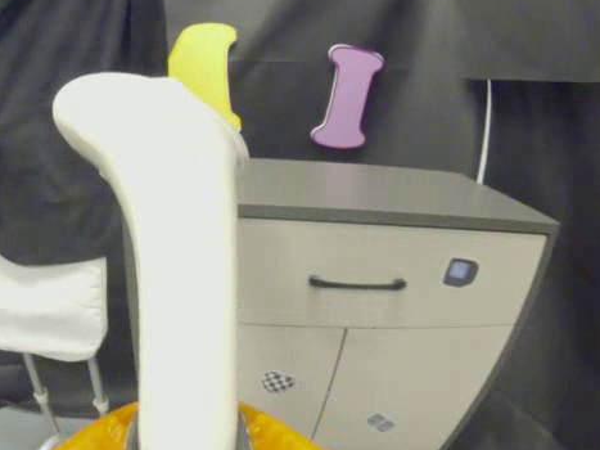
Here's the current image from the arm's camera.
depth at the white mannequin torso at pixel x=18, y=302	0.480m
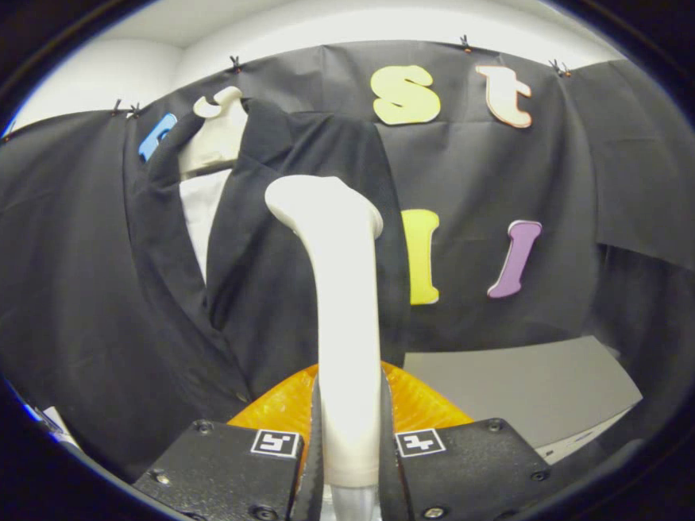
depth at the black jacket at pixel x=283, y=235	0.275m
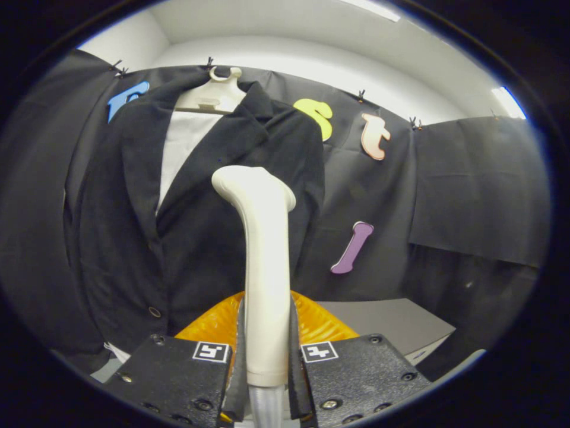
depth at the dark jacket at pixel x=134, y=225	0.202m
